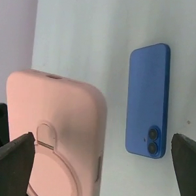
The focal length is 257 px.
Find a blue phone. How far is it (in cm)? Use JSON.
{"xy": [150, 101], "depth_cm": 33.6}
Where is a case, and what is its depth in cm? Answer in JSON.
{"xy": [56, 146], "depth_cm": 16.6}
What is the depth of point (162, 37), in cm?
33.1
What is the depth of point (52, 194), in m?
0.18
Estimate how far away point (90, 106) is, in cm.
14.4
